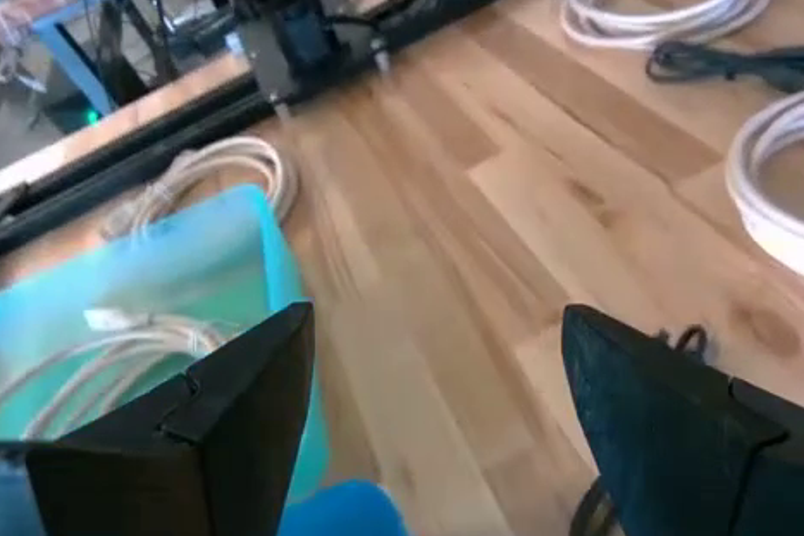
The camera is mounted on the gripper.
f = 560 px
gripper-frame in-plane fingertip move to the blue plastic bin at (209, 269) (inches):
left 5.9 / down 4.0
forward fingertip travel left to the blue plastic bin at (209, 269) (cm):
27.4
